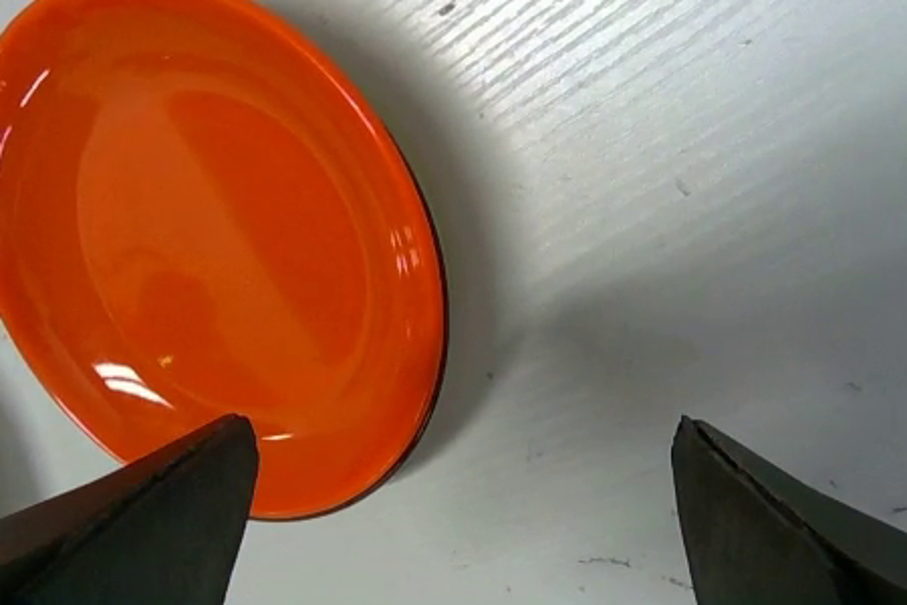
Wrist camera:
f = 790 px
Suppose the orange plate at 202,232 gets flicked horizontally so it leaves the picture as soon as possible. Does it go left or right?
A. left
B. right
A. left
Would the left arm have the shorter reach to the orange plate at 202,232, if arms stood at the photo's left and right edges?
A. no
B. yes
B. yes
